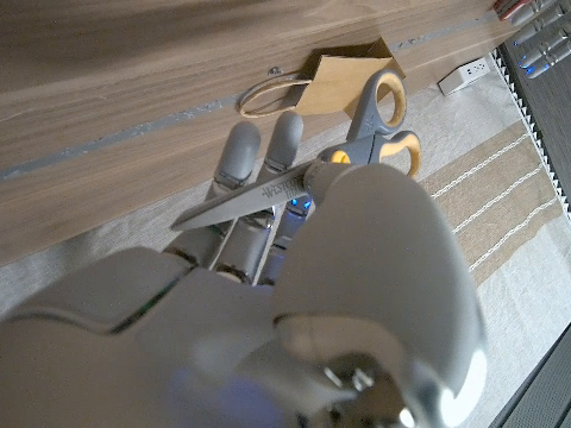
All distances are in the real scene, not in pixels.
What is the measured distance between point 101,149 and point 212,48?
0.495 ft

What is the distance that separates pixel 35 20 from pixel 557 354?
2413mm

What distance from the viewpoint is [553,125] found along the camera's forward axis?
5.322ft

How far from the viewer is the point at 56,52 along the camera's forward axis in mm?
176

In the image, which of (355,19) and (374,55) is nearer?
(355,19)

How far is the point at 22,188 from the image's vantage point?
0.284 metres

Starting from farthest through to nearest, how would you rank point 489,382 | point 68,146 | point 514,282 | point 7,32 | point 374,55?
point 514,282, point 489,382, point 374,55, point 68,146, point 7,32

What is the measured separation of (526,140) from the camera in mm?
856

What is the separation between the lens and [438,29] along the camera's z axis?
42.1cm

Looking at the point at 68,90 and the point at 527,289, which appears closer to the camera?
the point at 68,90

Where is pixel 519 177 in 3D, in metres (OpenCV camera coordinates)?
(0.784, -0.113, 0.814)

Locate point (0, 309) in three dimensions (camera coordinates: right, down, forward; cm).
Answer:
(-42.5, 13.4, 44.1)

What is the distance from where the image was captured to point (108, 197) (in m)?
0.402

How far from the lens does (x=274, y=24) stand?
9.38 inches

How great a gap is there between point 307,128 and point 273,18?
1.126 feet

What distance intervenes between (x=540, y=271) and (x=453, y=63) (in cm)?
66.0

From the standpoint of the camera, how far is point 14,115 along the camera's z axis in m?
0.204

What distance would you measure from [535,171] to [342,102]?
88.8 cm

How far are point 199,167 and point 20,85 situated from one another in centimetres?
27.9

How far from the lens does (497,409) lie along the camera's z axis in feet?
2.069

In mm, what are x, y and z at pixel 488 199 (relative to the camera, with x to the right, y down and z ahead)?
(628, -43, 759)

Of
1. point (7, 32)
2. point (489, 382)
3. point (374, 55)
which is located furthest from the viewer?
point (489, 382)

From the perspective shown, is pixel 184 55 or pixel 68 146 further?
pixel 68 146
